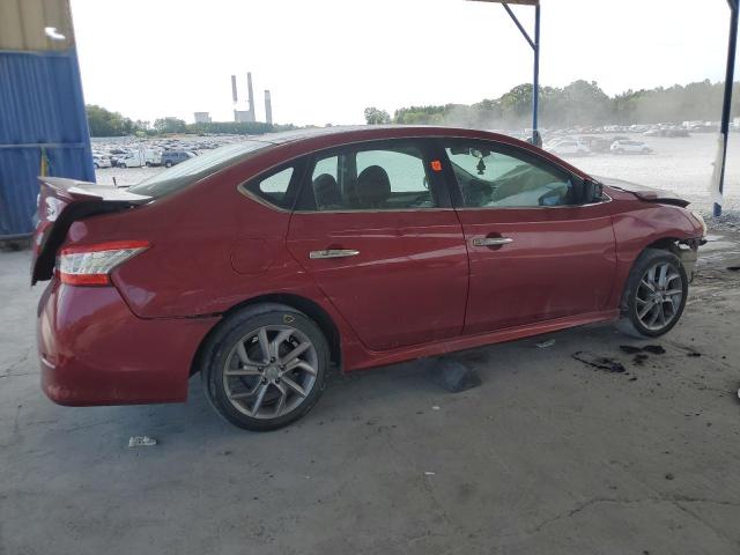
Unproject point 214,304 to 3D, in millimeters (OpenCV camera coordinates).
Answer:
(-787, 137, 2908)

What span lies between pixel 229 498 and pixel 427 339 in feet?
4.88

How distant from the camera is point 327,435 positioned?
10.5ft

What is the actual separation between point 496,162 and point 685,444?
6.54 feet

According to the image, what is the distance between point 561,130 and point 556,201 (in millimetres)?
51677

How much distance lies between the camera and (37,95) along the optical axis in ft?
28.1

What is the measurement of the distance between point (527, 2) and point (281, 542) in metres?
11.5

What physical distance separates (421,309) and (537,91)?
36.5ft

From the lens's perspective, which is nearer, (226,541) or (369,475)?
(226,541)

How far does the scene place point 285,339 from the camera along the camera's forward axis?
315 cm

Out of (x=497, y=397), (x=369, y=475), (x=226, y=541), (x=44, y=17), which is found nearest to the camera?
(x=226, y=541)

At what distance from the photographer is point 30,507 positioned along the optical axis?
261 cm

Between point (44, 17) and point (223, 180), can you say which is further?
point (44, 17)

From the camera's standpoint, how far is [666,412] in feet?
10.9

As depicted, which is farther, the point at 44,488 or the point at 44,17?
the point at 44,17

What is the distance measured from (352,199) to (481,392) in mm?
1472

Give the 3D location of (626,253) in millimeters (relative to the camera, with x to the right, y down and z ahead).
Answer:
(1838, -170, 4125)

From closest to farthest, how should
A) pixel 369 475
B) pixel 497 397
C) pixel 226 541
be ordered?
pixel 226 541 < pixel 369 475 < pixel 497 397

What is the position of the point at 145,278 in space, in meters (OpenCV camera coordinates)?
(-1.08, 0.00, 2.77)

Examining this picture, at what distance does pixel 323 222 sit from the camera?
3146mm

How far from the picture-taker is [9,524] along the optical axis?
8.16ft

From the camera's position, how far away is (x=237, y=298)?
2.96m

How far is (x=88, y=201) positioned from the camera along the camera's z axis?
9.16 ft
